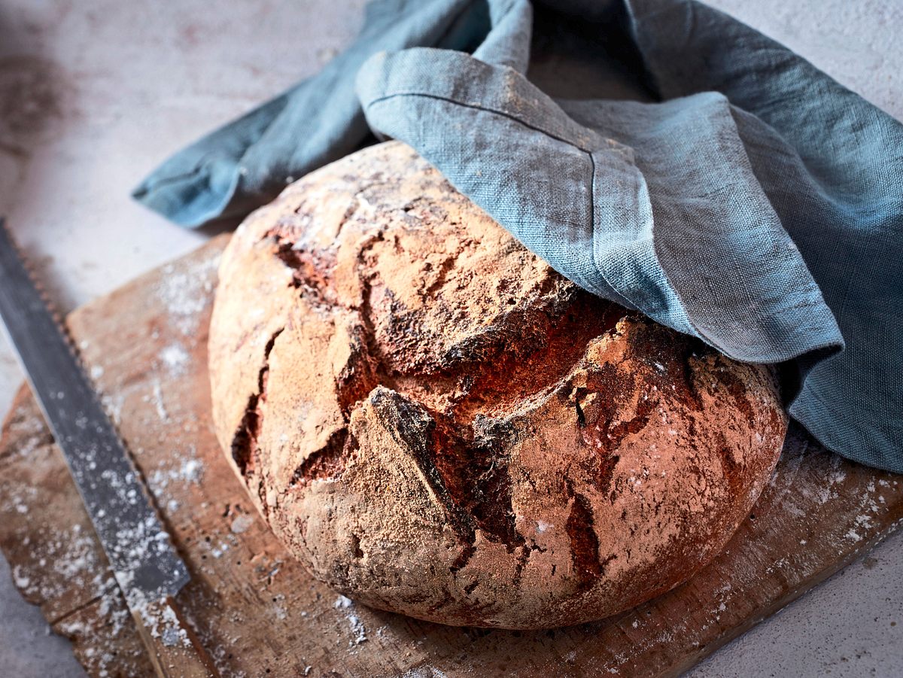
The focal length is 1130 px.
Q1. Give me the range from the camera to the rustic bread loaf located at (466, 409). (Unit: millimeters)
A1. Approx. 458 millimeters

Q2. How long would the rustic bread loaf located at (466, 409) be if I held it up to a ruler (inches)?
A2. Approx. 9.1 inches

